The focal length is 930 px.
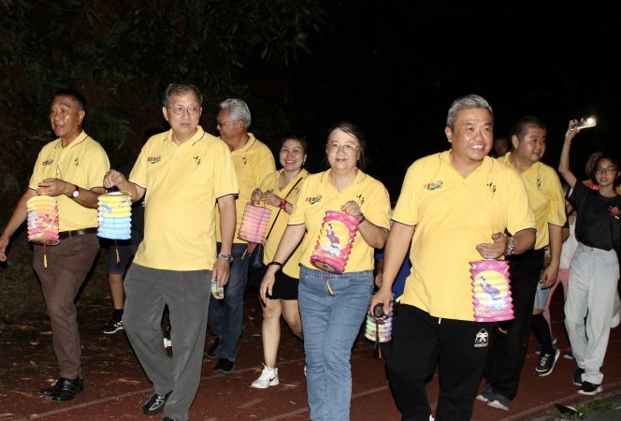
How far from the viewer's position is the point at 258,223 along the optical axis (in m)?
7.96

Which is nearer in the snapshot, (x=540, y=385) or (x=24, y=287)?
(x=540, y=385)

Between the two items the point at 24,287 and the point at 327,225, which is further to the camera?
the point at 24,287

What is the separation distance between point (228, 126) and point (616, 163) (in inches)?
144

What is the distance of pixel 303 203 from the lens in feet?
21.1

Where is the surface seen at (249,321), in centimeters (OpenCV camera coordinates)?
(-79, 143, 1196)

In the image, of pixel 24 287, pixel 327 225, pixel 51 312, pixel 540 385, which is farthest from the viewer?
pixel 24 287

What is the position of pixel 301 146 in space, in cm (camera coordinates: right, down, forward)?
(-8, -57, 827)

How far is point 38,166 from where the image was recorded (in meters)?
7.42

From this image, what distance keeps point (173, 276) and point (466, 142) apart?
225 cm

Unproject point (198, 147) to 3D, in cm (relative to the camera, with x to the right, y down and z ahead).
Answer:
(-79, -45, 656)

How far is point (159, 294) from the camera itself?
6553 mm

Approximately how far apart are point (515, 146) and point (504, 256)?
2432mm

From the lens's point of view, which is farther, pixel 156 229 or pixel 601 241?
pixel 601 241

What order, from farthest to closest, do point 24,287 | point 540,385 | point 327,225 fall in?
1. point 24,287
2. point 540,385
3. point 327,225

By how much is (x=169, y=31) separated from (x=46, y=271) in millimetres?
7823

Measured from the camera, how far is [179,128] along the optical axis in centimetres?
656

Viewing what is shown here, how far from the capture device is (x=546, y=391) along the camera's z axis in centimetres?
863

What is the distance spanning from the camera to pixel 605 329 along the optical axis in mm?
8564

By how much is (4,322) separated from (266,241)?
4184 millimetres

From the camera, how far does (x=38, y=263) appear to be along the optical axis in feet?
24.1

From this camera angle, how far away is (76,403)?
286 inches

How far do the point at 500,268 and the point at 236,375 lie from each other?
3.80 m
